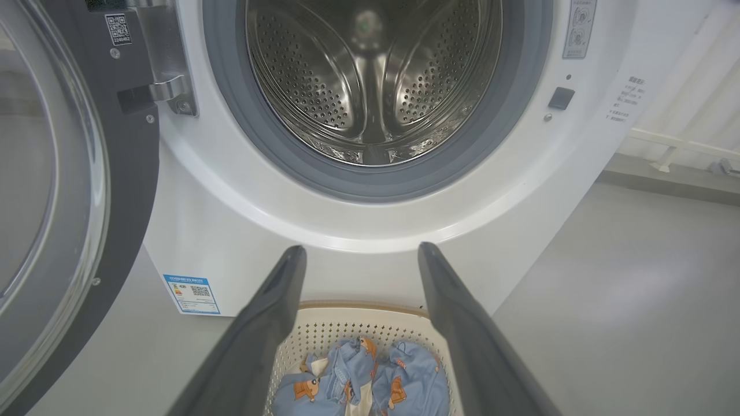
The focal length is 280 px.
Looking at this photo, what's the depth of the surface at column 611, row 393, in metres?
The surface at column 611, row 393 sits about 0.511 metres away.

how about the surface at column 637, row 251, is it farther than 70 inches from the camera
No

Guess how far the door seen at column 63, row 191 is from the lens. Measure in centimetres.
Close to 18.9 centimetres.

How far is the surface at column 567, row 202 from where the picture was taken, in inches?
That's 14.8 inches.

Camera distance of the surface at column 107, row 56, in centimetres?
Its depth is about 19.4 centimetres.

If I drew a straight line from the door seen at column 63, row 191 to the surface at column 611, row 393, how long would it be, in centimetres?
roughly 83.0 centimetres

